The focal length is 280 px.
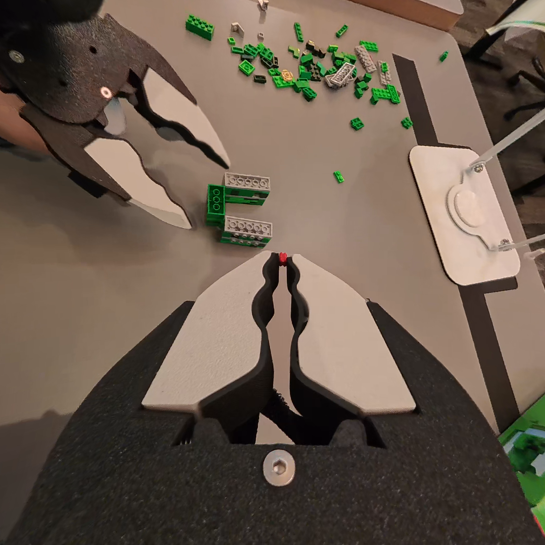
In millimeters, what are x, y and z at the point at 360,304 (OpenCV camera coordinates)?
(30, 11, 93)

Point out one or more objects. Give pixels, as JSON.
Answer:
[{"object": "small red pin", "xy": [282, 258]}]

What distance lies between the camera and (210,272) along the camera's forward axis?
0.941 ft

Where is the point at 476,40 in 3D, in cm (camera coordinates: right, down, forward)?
(147.2, -166.0, 195.8)

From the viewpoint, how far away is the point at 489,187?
0.46 metres

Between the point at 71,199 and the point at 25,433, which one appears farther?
the point at 71,199

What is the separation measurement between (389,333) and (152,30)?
0.44 meters

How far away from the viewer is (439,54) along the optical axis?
0.52m

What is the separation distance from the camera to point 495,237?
0.42 metres

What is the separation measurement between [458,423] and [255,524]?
0.153 ft

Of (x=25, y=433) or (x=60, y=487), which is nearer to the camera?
(x=60, y=487)

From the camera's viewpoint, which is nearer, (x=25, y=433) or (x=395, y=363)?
(x=395, y=363)

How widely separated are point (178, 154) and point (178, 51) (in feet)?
0.47

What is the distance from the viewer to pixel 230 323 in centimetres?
8.6

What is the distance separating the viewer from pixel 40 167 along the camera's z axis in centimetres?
26.6

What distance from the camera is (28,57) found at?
164 mm

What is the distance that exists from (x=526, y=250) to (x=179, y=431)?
0.60m

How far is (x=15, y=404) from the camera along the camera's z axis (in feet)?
0.71
